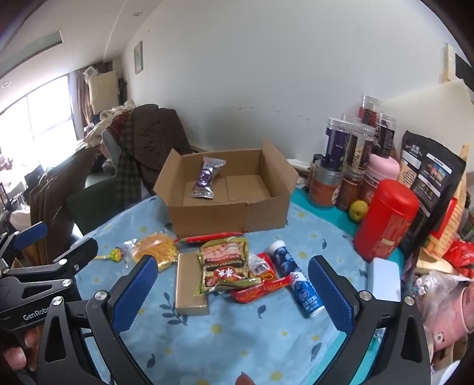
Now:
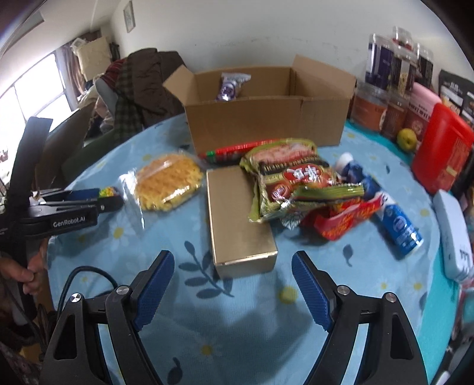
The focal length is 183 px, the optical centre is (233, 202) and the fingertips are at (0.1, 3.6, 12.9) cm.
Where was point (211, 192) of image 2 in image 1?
[179, 268]
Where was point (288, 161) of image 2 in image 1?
[220, 262]
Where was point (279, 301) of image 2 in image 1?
[210, 331]
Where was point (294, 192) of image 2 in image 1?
[217, 283]
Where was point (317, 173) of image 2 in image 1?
[232, 273]
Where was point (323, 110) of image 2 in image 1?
[265, 207]
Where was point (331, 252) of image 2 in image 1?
[249, 308]
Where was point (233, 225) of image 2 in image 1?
[189, 288]
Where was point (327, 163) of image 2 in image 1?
[241, 262]
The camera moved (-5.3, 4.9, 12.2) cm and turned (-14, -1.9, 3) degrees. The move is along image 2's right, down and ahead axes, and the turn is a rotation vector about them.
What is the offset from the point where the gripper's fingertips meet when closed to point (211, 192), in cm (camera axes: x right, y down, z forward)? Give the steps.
Same point in image 1: (179, 268)
Lens distortion: too large to triangulate
Estimated depth ≈ 16.1 cm
Right of the camera = (x − centre x) × depth / focal length = (211 − 233) × 16.1 / 183 = -1.9 cm
Down from the camera = (y − centre y) × depth / focal length = (192 − 202) × 16.1 / 183 = -0.9 cm
From the fingertips = (right, down, depth) − fingertips = (-1.9, -0.9, 16.1) − (0.1, 3.6, 12.9) = (-2.0, -4.5, 3.2) cm
Between the fingers? no
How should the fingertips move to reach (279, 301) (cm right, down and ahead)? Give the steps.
Same point in image 1: (210, 331)
Lens distortion: too large to triangulate
Estimated depth ≈ 12.7 cm
Right of the camera ≈ 3.6 cm
Down from the camera ≈ 7.9 cm
From the fingertips = (right, down, depth) − fingertips = (3.6, 7.9, 12.7) − (0.1, 3.6, 12.9) = (3.5, 4.3, -0.2) cm
Between the fingers? no
